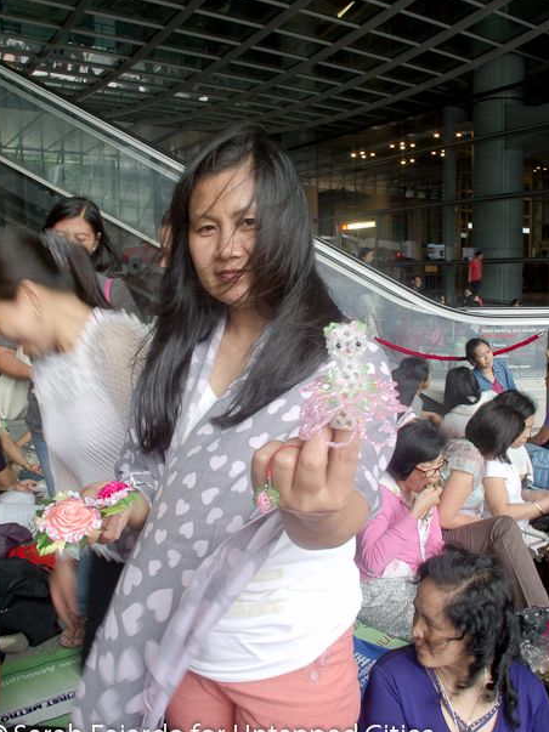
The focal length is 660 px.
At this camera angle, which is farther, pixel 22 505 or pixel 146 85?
pixel 146 85

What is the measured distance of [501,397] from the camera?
4287mm

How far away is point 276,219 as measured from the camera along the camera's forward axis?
3.57 feet

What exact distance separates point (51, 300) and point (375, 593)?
1.87 m

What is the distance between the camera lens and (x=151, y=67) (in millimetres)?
19050

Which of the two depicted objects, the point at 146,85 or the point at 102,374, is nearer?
the point at 102,374

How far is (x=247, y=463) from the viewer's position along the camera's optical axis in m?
1.04

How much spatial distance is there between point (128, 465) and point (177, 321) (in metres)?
0.31

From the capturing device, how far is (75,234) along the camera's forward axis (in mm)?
3115

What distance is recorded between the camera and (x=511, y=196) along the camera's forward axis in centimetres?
1757

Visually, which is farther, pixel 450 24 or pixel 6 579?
pixel 450 24

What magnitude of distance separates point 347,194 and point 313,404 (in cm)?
2408

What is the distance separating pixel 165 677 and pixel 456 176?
66.6 ft

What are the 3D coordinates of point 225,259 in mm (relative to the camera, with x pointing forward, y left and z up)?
(1103, 82, 179)

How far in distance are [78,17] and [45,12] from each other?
88 cm

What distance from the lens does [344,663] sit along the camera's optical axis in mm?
1168

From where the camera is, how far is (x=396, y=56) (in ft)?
56.9

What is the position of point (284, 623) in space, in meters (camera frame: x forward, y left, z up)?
(1.08, -0.02, -0.42)

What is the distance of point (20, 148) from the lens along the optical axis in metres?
8.37

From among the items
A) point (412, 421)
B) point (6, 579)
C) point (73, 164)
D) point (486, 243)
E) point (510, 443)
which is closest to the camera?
point (6, 579)

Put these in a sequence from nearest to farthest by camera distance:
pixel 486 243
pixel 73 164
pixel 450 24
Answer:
pixel 73 164, pixel 450 24, pixel 486 243

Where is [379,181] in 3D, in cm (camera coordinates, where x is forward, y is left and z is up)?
(2261, -361, 635)

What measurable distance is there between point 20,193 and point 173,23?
30.8 ft
